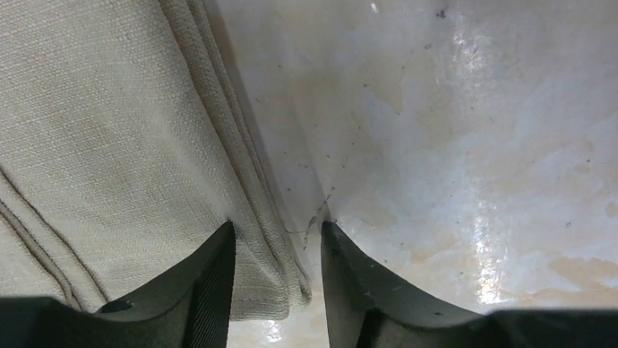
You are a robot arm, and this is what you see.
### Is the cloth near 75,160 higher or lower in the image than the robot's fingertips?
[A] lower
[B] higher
[B] higher

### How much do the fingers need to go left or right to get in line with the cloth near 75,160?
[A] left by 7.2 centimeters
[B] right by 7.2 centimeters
[A] left by 7.2 centimeters

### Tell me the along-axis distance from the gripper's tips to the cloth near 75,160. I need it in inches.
0.5 inches

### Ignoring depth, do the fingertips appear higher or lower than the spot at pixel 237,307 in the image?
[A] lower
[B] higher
[B] higher

